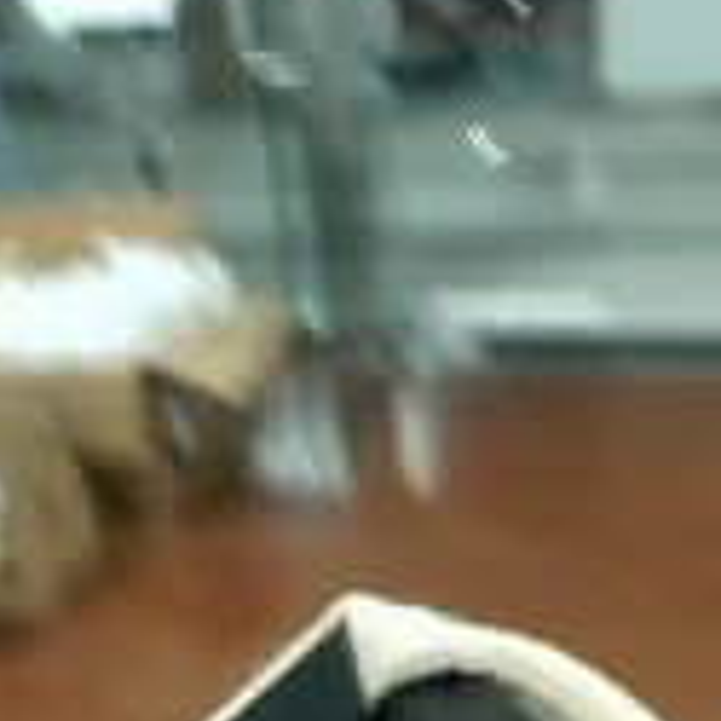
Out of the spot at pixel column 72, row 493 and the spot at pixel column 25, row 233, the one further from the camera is the spot at pixel column 25, row 233.
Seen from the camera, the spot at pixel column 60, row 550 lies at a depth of 2.21 metres.
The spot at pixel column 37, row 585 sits 2.15 metres from the camera.
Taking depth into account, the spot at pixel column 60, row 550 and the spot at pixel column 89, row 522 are 0.07 metres apart.
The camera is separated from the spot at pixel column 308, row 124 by 3.25 metres.
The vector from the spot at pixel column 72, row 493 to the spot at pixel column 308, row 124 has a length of 1.36 metres.
